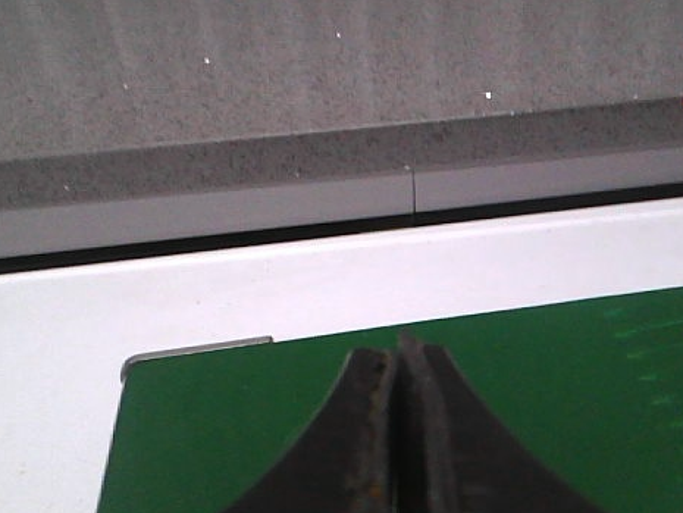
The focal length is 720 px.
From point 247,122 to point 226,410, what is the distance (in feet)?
0.826

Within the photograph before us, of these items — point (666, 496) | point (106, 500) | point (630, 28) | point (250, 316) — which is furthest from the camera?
point (630, 28)

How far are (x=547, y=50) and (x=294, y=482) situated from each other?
58.6cm

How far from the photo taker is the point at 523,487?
0.076 meters

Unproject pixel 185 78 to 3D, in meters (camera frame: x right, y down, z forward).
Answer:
(-0.130, -0.149, 0.609)

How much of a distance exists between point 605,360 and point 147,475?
22.6 centimetres

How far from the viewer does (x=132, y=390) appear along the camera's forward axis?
376mm

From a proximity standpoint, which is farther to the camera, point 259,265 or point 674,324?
point 259,265

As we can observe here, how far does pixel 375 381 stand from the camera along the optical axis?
4.22 inches

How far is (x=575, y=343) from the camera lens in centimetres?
37.0

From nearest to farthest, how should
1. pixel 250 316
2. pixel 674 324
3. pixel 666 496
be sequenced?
pixel 666 496, pixel 674 324, pixel 250 316

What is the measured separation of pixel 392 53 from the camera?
621mm

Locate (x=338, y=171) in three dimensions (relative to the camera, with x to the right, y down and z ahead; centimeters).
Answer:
(-0.2, -6.5, 55.0)

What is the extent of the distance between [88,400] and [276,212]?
0.647ft

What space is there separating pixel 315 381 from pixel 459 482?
295mm

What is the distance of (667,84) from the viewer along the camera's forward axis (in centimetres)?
53.4

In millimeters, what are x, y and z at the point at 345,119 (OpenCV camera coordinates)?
(3, -102, 533)

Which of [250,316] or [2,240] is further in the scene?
[2,240]

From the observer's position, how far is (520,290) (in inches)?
20.10

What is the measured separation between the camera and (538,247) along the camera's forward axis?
546mm

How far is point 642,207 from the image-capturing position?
22.62 inches

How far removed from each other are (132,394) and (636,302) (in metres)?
0.271

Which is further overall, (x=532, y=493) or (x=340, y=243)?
(x=340, y=243)
